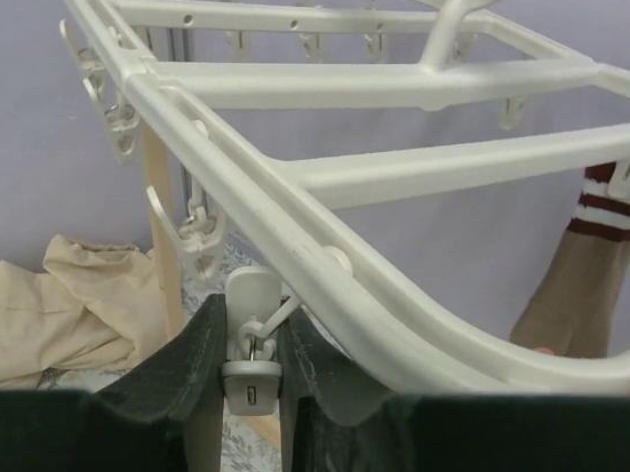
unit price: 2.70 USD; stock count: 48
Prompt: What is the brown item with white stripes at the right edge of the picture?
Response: a sock

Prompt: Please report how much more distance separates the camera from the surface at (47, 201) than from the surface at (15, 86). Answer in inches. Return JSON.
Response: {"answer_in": 4.2}

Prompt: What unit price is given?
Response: 2.70 USD

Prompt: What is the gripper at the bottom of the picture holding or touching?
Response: a white plastic clip

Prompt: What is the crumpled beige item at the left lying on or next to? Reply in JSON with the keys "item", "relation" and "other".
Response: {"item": "beige cloth", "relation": "next to", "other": "wooden strip"}

